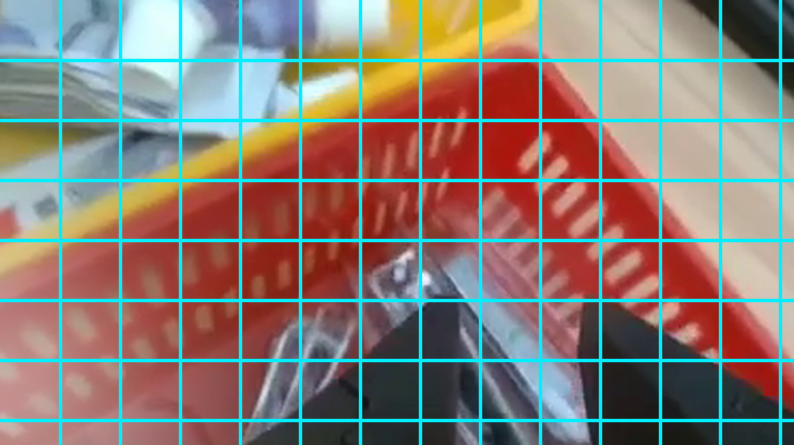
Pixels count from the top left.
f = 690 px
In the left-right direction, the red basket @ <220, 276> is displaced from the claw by six centimetres left.
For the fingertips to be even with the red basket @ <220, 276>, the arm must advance four centimetres.
